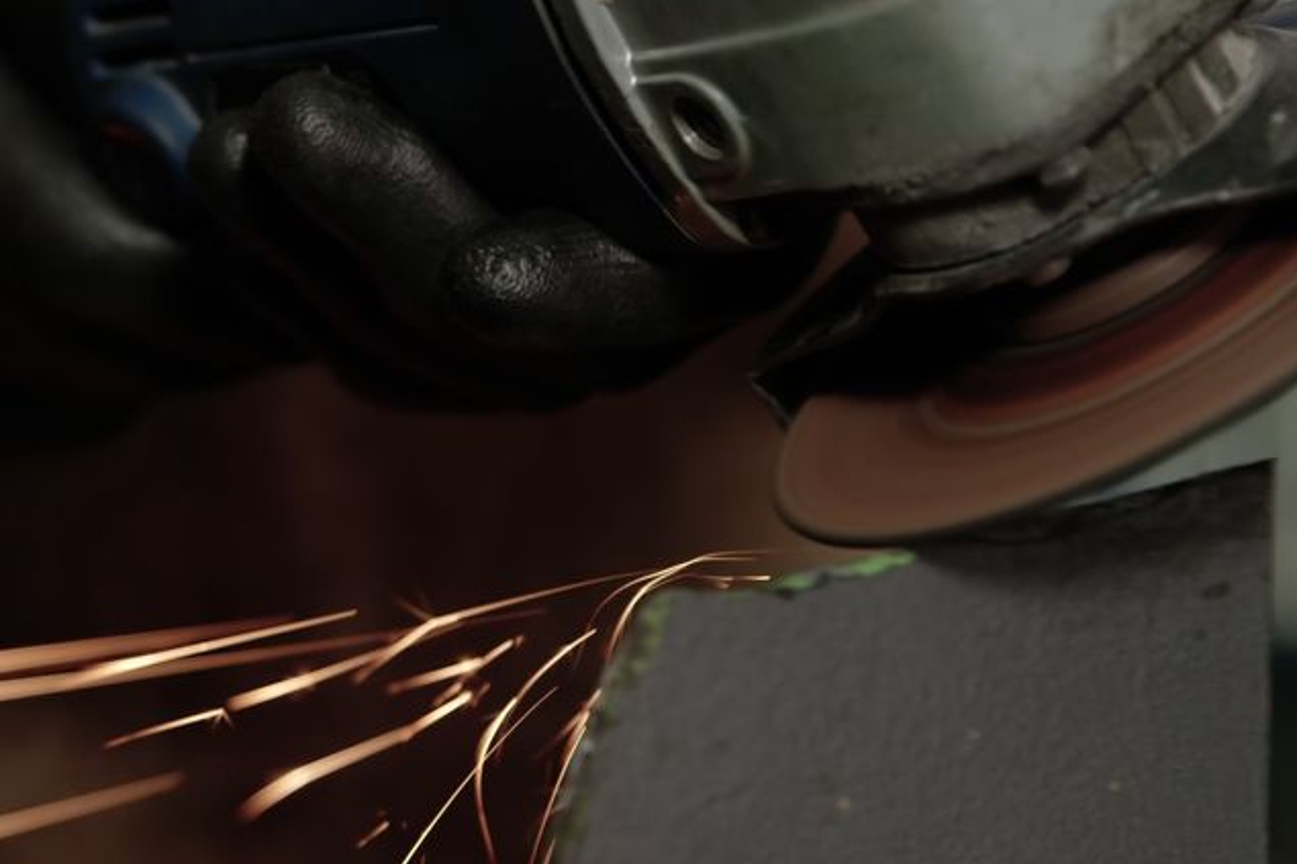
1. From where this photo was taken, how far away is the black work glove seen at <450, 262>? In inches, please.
It's roughly 21.1 inches from the lens.
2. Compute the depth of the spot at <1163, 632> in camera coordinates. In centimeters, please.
I'd say 51.9 centimeters.
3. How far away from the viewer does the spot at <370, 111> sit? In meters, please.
It's 0.548 meters away.
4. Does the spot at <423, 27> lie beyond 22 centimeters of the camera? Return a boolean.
true
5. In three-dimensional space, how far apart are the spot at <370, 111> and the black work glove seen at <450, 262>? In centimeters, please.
The distance is about 3.3 centimeters.
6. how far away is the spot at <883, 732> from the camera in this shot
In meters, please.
The depth is 0.501 meters.
